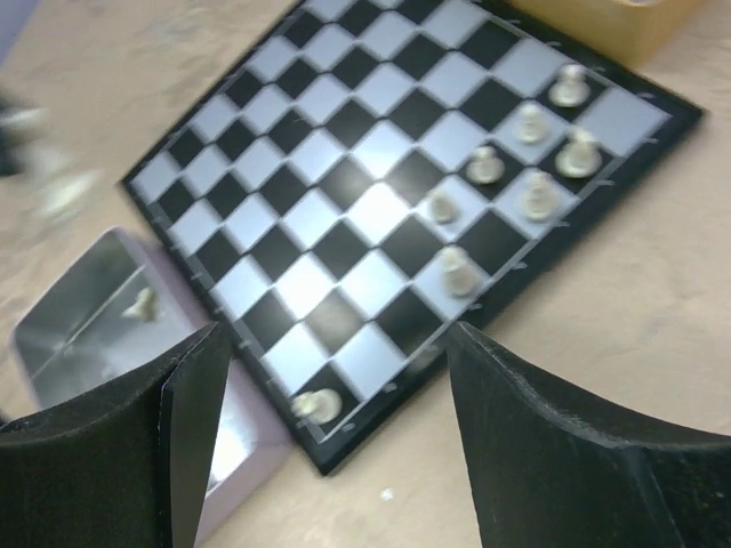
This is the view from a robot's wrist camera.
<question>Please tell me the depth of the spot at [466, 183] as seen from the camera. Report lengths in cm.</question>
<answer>29.2</answer>
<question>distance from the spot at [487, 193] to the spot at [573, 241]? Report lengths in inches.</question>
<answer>2.1</answer>
